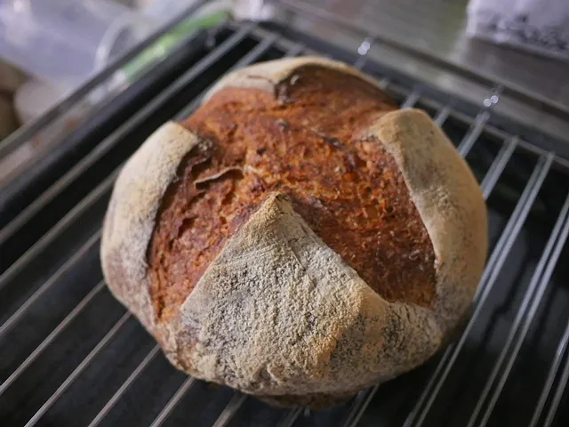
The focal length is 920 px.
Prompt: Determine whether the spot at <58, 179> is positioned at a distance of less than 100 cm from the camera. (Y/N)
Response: Y

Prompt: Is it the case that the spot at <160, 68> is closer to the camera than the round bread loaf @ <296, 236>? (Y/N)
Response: N

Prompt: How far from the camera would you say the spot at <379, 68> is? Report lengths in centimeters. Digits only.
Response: 71.0

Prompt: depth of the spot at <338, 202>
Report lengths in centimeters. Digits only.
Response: 50.5

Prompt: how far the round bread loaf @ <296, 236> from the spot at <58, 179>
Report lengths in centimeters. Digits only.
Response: 22.5

